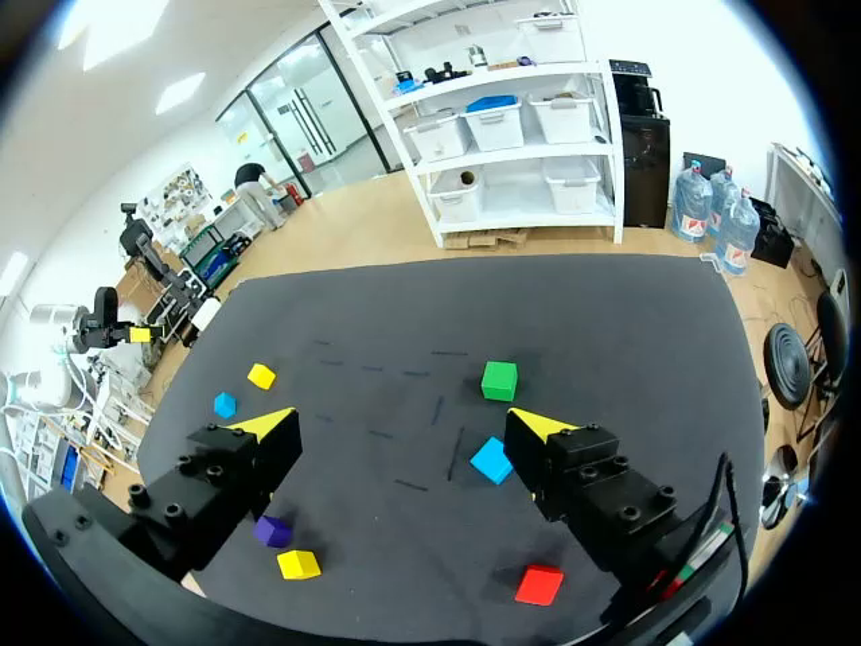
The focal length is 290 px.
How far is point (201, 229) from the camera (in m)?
2.90
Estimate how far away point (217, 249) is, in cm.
293.4
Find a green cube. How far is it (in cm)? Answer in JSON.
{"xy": [499, 380], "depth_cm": 26.1}
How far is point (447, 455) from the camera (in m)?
0.26
